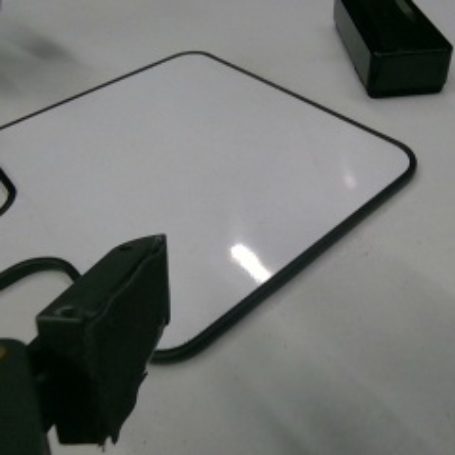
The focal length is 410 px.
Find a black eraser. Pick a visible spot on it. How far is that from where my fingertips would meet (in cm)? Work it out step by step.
Where the fingertips would meet: pixel (312, 259), depth ≈ 11.2 cm
Black eraser: pixel (399, 48), depth ≈ 23.9 cm
Ahead = object depth - fingertip depth = 23.9 - 11.2 = 12.7 cm
Right of the fingertips ≈ 6.1 cm
Down from the fingertips ≈ -11.3 cm
Distance = sqrt(ahead^2 + right^2 + down^2) = sqrt(12.7^2 + 6.1^2 + (-11.3)^2) = 18.1 cm
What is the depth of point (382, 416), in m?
0.125
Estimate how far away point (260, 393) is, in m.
0.132
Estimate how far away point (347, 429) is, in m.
0.123
